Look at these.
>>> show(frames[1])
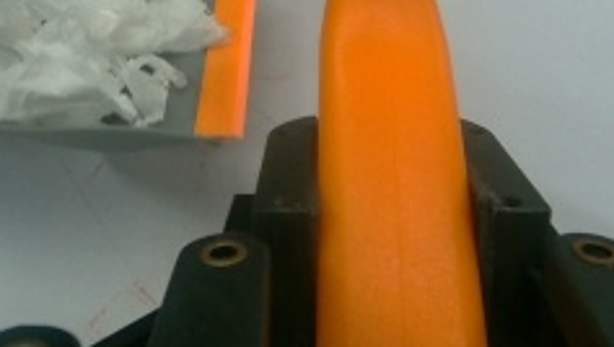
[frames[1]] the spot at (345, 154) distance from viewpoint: 8.7 centimeters
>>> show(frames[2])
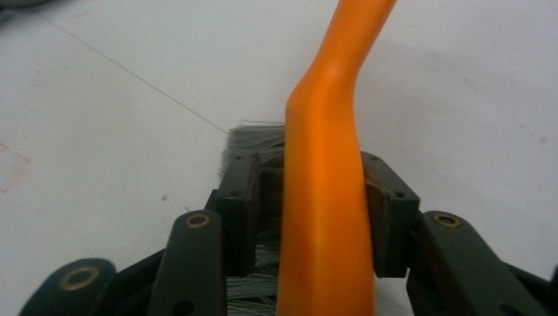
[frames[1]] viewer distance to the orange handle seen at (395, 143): 8.7 centimeters
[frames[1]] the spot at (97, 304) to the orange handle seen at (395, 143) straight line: 19.1 centimeters
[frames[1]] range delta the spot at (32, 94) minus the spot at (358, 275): 14.1 centimeters
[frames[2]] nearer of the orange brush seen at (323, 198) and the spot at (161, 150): the orange brush seen at (323, 198)
